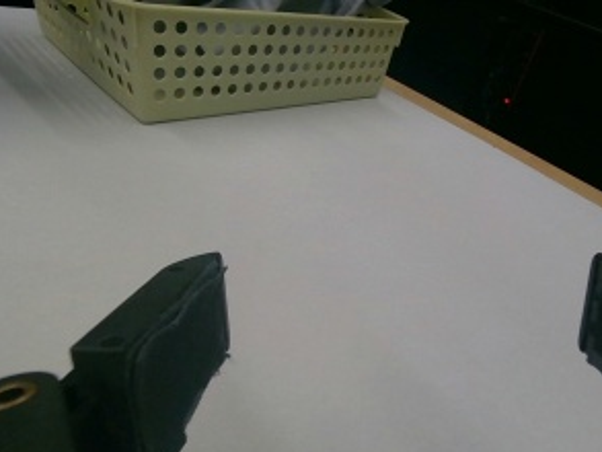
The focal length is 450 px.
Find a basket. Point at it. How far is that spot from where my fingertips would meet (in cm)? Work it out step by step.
Where the fingertips would meet: at (400, 272), depth ≈ 11.2 cm
Basket: at (187, 62), depth ≈ 31.8 cm
Forward = object depth - fingertip depth = 31.8 - 11.2 = 20.6 cm
Right of the fingertips ≈ -13.5 cm
Down from the fingertips ≈ -13.8 cm
Straight-line distance = √(forward² + right² + down²) = √(20.6² + (-13.5)² + (-13.8)²) = 28.2 cm
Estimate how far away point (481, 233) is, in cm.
32.3
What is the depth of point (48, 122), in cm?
29.7
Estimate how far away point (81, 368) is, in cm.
6.2
